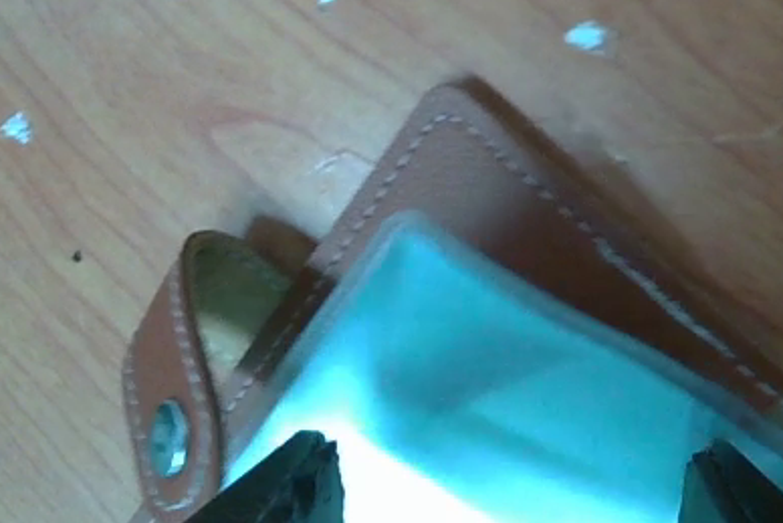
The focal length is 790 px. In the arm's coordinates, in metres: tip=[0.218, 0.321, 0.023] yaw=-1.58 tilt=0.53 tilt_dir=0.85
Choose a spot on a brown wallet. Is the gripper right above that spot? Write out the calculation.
Brown wallet: pixel (467, 164)
Going straight down, the gripper lands at: (538, 451)
Gap right in the image ≈ -0.011 m
Gap up in the image ≈ 0.035 m
Image right, in the arm's axes = (cos(yaw), sin(yaw)) = (cos(-1.58), sin(-1.58)) = (-0.009, -1.000)
Image up, in the arm's axes = (-sin(yaw), cos(yaw)) = (1.000, -0.009)
Move = gap right × image right + gap up × image up = -0.011 × (-0.009, -1.000) + 0.035 × (1.000, -0.009) = (0.035, 0.011) m
New position = tip + move = (0.218, 0.321) + (0.035, 0.011) = (0.253, 0.332) m
Length of the move = √(0.035² + 0.011²) = 0.037 m
Lined up (within 0.02 m)? 0.037 ≥ 0.02, so no
